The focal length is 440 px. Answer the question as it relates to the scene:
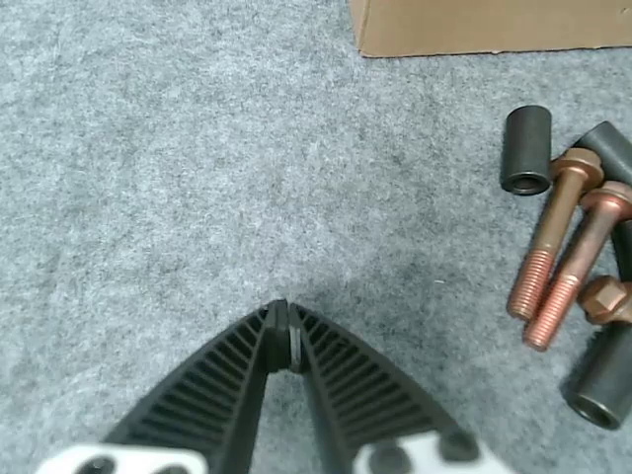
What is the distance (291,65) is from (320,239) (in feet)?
0.288

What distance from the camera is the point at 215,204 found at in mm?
180

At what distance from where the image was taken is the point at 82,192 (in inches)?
7.05

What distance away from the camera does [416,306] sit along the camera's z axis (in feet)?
0.559

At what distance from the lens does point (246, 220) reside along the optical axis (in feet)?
0.587

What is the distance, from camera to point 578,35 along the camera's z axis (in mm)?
205

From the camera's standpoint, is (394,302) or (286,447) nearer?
(286,447)

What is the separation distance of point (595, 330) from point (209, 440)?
0.155m

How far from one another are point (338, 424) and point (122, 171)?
14.3 centimetres

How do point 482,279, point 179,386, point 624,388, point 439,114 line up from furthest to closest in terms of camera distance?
point 439,114 → point 482,279 → point 624,388 → point 179,386

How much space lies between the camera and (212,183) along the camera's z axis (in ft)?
0.604

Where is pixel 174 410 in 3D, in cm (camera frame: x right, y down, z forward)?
(-2.8, 3.4, 8.8)

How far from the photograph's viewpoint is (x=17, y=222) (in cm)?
17.3

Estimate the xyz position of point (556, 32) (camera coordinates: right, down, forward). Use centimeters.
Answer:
(10.9, -9.3, 20.1)

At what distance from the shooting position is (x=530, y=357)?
6.54 inches

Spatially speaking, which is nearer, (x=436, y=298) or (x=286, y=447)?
(x=286, y=447)

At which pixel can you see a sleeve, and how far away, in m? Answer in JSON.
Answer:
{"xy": [525, 148], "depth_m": 0.181}
